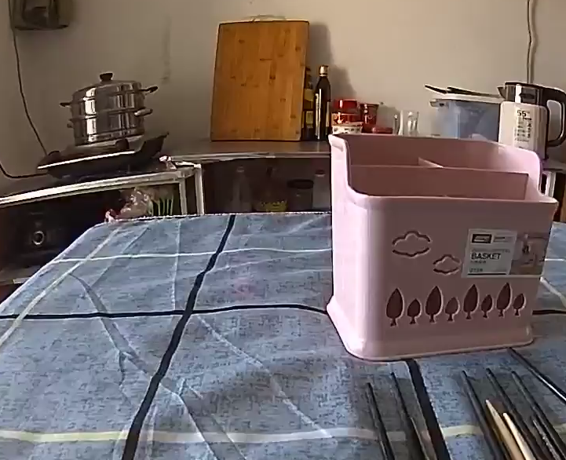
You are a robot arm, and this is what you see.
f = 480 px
How far does the camera sit from the steamer pot at (109,113) in centimeters? Just the number.

137.0

Is the tablecloth at (231,454) at a shallower depth than the pink basket at (439,266)? Return a boolean.

true

Range to the surface at (187,38) in centimeters? Just the number.

162.3

Find the distance between the surface at (495,407) and the camera. (Unit: centimeters) Just the number.

24.2

Depth to the surface at (283,87), please. (Unit: centimeters) Just the number.

159.6

Camera distance of the surface at (180,379) in centimeters? Just the number.

28.1

Compute the depth of the surface at (297,279) in camera coordinates. (Unit: centimeters) Just the number.

42.6

